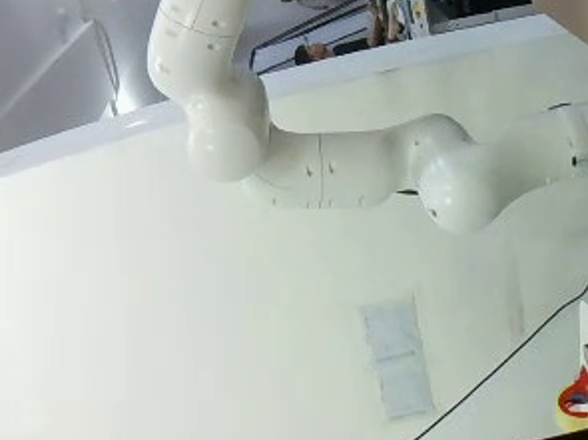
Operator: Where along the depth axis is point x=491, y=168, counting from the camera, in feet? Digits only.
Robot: 3.1
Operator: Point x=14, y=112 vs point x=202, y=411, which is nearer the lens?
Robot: point x=202, y=411
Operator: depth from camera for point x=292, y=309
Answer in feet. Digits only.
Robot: 8.1
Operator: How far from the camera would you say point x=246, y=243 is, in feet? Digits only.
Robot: 7.7
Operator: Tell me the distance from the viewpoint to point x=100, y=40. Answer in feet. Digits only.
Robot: 15.0
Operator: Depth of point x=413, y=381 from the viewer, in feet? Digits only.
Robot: 8.7
